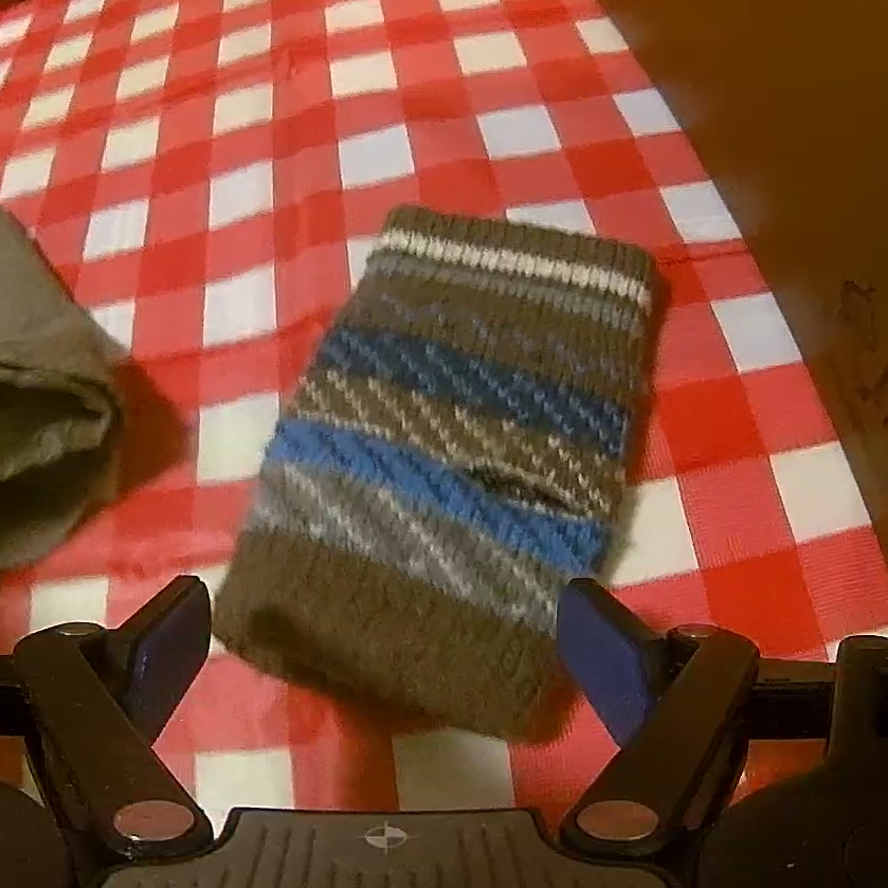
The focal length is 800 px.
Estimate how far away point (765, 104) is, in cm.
18.9
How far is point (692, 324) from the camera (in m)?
0.22
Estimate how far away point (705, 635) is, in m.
0.09
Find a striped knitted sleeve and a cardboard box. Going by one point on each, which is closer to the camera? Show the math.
Striped knitted sleeve: pixel (450, 434), depth ≈ 19.5 cm
Cardboard box: pixel (863, 265), depth ≈ 15.9 cm
Depths: 15.9 < 19.5
Closer: cardboard box
